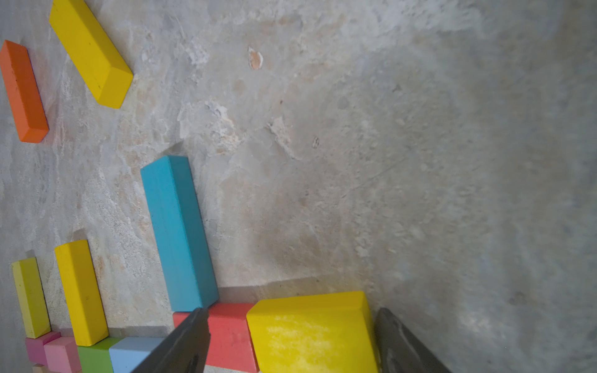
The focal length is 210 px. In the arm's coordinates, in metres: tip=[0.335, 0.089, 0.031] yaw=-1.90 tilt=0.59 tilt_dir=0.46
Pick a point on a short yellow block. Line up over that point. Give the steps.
Short yellow block: at (313, 329)
Spot straight below the gripper: (293, 313)
Error right in the picture ≈ 0.010 m
Error up in the picture ≈ -0.005 m
Picture right, in the arm's axes = (cos(yaw), sin(yaw)) = (cos(-1.90), sin(-1.90)) = (-0.323, -0.946)
Picture up, in the arm's axes = (-sin(yaw), cos(yaw)) = (0.946, -0.323)
Move = error right × picture right + error up × picture up = 0.010 × (-0.323, -0.946) + (-0.005) × (0.946, -0.323) = (-0.008, -0.008) m
New position = tip + move = (0.335, 0.089) + (-0.008, -0.008) = (0.327, 0.081) m
Distance to move = √((-0.008)² + (-0.008)²) = 0.011 m
Lined up to begin with (within 0.02 m)? 0.011 < 0.02, so yes
